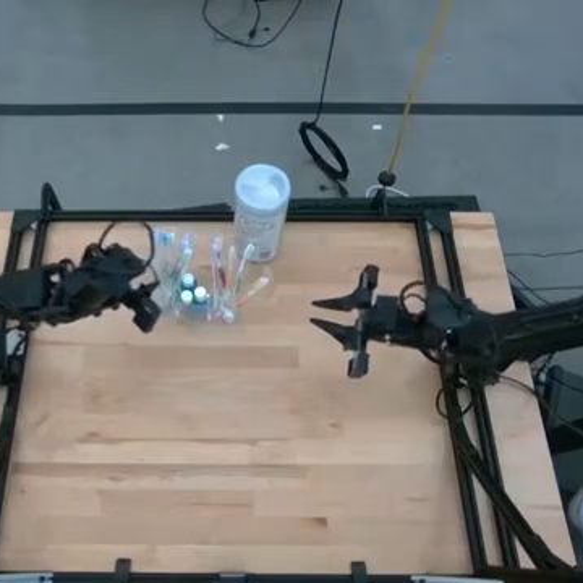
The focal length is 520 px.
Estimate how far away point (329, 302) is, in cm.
81.2
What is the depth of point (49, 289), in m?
0.761
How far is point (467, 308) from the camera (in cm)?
74.1
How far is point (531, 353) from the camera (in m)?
0.852
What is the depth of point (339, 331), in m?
0.795
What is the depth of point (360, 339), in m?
0.799
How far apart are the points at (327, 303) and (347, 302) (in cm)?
3.0
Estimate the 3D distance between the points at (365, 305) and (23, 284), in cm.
52.3
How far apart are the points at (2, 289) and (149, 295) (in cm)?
23.8
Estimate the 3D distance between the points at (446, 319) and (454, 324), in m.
0.013
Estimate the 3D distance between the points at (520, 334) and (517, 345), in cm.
10.4
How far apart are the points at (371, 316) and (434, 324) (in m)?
0.103
